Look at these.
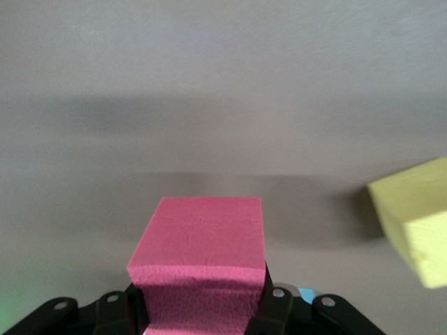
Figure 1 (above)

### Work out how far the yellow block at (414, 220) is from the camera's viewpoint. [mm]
175 mm

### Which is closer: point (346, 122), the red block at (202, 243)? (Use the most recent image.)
The red block at (202, 243)

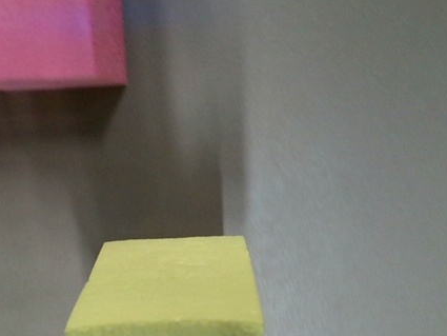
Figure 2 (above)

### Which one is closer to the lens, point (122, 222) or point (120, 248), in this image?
Point (120, 248)

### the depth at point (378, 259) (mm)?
211 mm

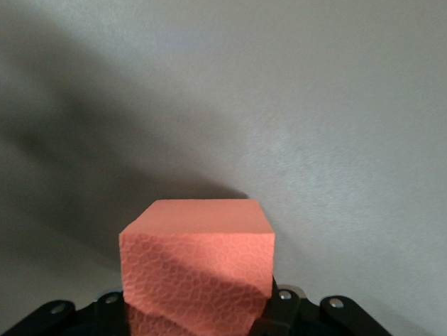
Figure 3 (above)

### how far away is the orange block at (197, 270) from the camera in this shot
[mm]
103 mm

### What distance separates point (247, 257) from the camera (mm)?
103 mm

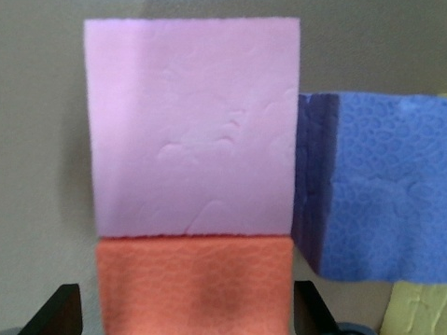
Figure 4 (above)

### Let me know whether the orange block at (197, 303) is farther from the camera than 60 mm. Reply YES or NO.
YES

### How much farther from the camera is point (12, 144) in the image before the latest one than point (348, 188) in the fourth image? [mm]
56 mm

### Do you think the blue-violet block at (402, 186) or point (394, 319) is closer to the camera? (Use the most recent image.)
The blue-violet block at (402, 186)

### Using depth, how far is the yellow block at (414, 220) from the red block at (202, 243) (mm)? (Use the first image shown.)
143 mm

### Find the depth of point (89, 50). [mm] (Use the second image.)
129 mm

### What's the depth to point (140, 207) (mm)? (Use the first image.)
265 mm

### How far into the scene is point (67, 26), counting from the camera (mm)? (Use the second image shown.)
128 mm

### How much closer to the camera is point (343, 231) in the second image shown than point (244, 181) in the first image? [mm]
33 mm

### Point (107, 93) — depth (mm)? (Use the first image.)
226 mm

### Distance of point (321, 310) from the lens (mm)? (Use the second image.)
213 mm

